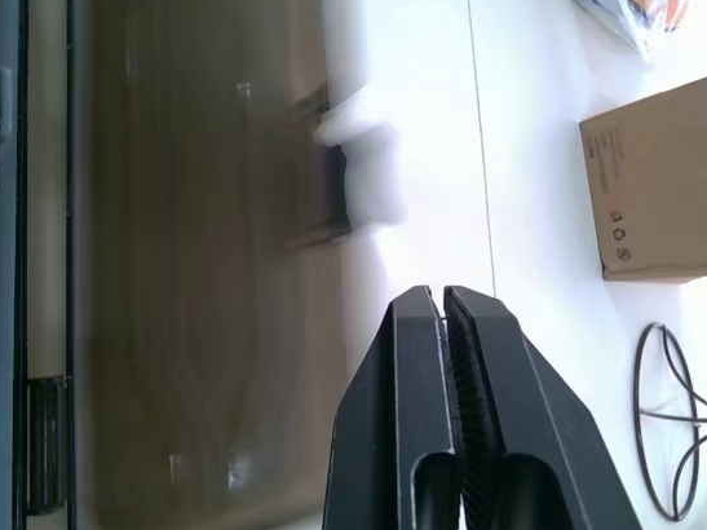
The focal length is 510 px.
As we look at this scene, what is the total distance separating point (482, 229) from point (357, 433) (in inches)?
9.02

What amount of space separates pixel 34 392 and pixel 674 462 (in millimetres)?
436

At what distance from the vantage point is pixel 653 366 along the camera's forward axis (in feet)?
1.287

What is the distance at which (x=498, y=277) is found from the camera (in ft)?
0.918

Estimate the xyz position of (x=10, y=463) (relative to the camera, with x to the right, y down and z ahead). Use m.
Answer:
(-0.077, 0.045, 0.114)

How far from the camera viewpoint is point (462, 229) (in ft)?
0.861

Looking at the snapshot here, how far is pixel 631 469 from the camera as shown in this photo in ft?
1.127

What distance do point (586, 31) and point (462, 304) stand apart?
0.428 m

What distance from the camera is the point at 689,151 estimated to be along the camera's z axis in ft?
1.099

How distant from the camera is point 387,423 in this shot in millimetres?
64

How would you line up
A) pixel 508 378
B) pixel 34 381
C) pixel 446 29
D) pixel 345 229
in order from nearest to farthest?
pixel 508 378
pixel 34 381
pixel 345 229
pixel 446 29

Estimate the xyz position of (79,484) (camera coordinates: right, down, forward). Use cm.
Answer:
(-6.8, 5.5, 12.5)

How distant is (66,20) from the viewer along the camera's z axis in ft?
0.470

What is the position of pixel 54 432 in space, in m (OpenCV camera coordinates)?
(-0.072, 0.040, 0.122)

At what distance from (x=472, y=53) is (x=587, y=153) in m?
0.136

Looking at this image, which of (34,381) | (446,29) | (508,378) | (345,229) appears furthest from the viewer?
(446,29)

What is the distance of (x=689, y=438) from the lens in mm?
415

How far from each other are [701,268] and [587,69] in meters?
0.184

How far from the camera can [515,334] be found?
7.2 centimetres

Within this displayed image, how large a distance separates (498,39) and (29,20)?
0.270m

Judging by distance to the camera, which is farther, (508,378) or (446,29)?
(446,29)

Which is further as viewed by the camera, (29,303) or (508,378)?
(29,303)

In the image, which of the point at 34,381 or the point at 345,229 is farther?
the point at 345,229
